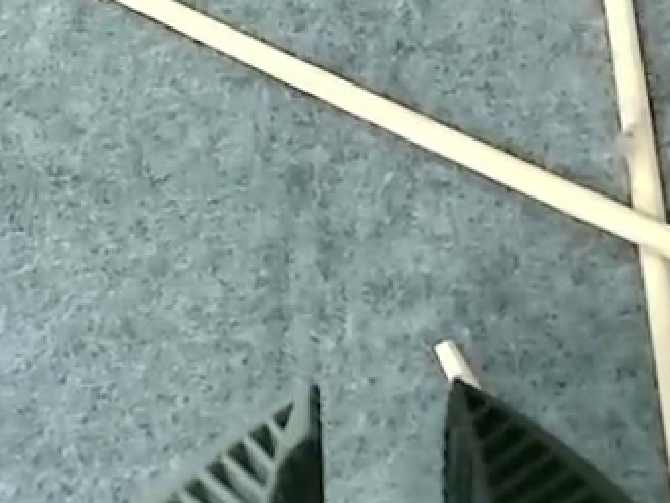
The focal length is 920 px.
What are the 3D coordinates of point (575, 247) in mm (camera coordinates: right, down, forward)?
(46, -1, 175)

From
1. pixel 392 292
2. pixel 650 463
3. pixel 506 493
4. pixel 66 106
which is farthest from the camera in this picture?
pixel 66 106

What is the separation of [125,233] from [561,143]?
95 millimetres

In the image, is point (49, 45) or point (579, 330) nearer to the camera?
point (579, 330)

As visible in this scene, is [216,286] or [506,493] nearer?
[506,493]

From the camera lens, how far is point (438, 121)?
7.46 inches

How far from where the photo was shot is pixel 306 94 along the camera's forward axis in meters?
0.20

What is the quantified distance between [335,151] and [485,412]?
0.09 m

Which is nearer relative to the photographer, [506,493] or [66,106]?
[506,493]

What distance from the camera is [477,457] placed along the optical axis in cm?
11.5

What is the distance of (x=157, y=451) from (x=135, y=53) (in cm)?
8.9

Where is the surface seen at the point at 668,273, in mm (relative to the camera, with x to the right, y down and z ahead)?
(62, 4, 166)

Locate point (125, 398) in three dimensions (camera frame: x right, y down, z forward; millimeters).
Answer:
(-43, 30, 194)

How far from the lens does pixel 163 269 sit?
0.652 ft

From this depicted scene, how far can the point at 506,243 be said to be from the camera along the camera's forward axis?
179mm

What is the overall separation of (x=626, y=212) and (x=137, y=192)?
104mm

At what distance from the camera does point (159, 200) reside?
0.20 meters

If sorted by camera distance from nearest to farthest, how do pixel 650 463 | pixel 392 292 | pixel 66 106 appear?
pixel 650 463 < pixel 392 292 < pixel 66 106

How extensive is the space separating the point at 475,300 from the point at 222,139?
0.07 meters

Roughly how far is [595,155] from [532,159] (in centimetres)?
1.2

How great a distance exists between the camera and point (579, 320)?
172 millimetres

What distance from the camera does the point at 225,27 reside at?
205mm

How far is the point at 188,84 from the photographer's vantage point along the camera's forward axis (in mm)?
208
